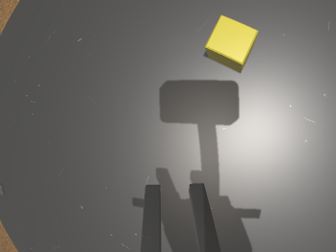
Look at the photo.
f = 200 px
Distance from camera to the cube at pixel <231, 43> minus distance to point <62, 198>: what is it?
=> approx. -104 millimetres
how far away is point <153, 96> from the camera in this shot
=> approx. 187 millimetres
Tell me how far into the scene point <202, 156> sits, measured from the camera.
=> approx. 175 millimetres
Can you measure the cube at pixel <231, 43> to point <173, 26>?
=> approx. 70 millimetres
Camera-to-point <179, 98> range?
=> approx. 179 millimetres
